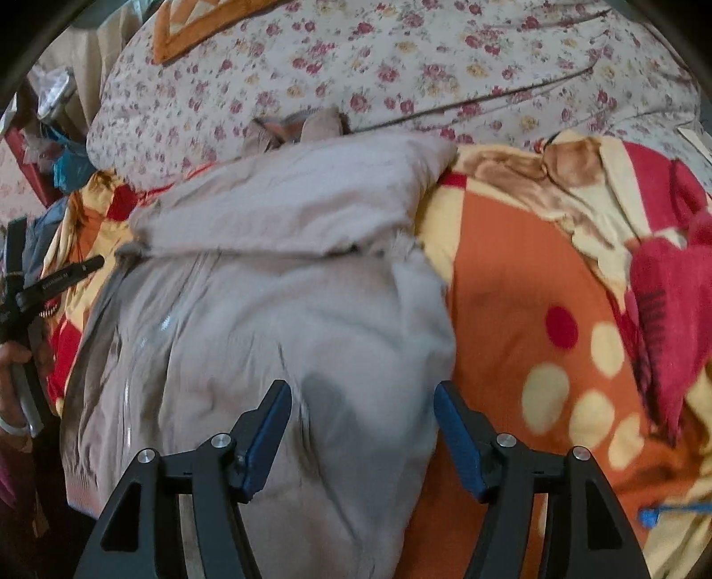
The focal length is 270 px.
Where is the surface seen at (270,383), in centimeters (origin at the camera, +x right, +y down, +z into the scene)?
(-4.9, 3.8, 14.5)

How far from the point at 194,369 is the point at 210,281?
0.09 meters

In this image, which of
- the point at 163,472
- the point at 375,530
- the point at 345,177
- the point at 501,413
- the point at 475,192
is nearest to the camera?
the point at 163,472

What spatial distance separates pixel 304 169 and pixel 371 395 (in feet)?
0.75

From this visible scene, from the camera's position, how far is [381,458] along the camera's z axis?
11.1 centimetres

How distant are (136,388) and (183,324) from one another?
0.213ft

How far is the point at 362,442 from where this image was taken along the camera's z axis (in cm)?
11.7

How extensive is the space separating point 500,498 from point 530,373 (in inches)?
4.08

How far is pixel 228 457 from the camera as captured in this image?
0.07m

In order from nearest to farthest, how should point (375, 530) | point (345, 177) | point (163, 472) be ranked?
point (163, 472)
point (375, 530)
point (345, 177)

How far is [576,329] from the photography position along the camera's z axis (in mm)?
139

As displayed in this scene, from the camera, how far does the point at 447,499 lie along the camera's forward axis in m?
0.11

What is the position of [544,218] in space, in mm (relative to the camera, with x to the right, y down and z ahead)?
(171, -90, 198)

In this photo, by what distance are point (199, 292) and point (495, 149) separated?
0.37m

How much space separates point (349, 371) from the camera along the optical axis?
5.34 inches

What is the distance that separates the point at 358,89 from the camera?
0.28m

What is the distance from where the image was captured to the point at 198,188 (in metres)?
0.29

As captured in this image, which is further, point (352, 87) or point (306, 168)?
point (352, 87)

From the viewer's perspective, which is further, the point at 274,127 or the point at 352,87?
the point at 274,127

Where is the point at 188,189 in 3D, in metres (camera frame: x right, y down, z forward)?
(-0.232, -0.172, 0.294)

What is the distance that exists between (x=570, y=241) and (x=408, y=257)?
15.6 centimetres

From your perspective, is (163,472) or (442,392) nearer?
(163,472)

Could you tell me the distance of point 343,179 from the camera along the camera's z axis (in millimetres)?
205
